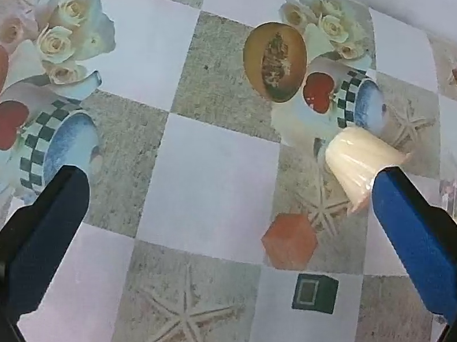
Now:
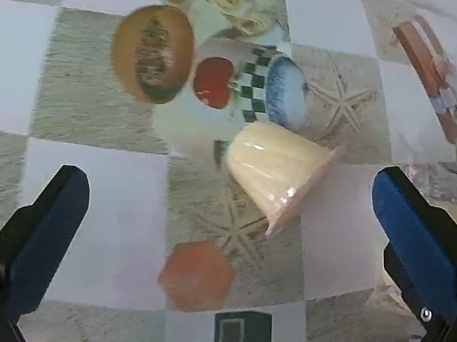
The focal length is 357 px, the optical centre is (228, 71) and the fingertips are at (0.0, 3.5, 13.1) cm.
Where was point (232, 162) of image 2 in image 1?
[327, 157]
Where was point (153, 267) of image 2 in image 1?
[259, 229]
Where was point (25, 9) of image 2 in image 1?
[170, 6]
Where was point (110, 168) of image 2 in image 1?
[234, 147]
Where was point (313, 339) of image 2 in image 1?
[364, 309]
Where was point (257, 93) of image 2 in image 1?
[349, 106]
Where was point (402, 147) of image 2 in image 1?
[448, 167]
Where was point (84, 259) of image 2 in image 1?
[206, 218]
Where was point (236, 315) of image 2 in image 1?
[313, 277]
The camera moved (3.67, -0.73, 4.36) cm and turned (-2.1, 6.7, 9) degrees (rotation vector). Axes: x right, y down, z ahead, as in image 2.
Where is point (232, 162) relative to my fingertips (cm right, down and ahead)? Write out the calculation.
Match in image 1: (327, 157)
Lens distortion: too large to triangulate
Depth ≈ 14.1 cm
Right of the camera = (x − centre x) × depth ÷ focal length = (232 − 228) × 14.1 ÷ 357 = 0.2 cm
Down from the camera = (y − centre y) × depth ÷ focal length = (162 − 71) × 14.1 ÷ 357 = 3.6 cm
From the fingertips = (right, down, depth) − fingertips = (0.2, 3.6, 14.1) − (0.0, 3.5, 13.1) = (0.2, 0.1, 1.0) cm
Between the fingers? maybe
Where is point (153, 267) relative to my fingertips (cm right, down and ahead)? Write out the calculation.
Match in image 1: (259, 229)
Lens distortion: too large to triangulate
Depth ≈ 12.3 cm
Right of the camera ≈ -3.0 cm
Down from the camera ≈ 7.7 cm
From the fingertips = (right, down, depth) − fingertips = (-3.0, 7.7, 12.3) − (0.0, 3.5, 13.1) = (-3.0, 4.2, -0.8) cm
Between the fingers? no
